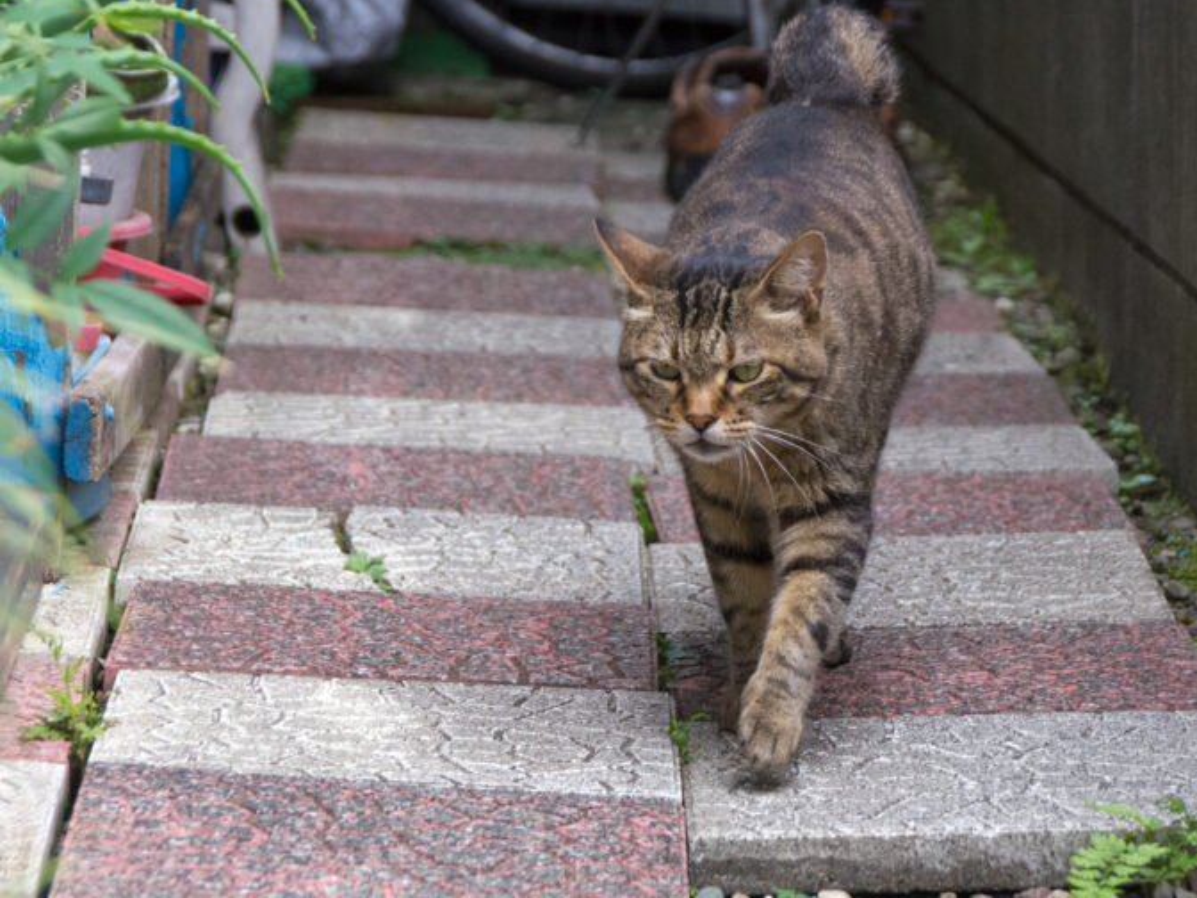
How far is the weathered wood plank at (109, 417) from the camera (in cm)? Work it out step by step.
Opposite edges: (159, 346), (64, 476)
True span ~ 29.8 cm
Apparent span = sqrt((159 - 64)**2 + (476 - 346)**2) = 161 px
Focal length ~ 3620 px
Distance = focal length * true span / apparent span = 3620 * 29.8 / 161 = 670.0 cm
